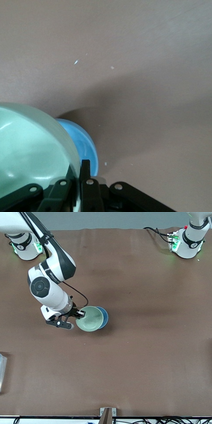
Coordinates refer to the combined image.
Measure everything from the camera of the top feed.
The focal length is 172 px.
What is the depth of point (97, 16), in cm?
25.2
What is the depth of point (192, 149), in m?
0.273
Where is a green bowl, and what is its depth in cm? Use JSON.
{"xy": [7, 154], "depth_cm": 17.5}
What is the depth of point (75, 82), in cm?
28.1
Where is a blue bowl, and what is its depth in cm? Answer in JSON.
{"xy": [79, 141], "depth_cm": 27.6}
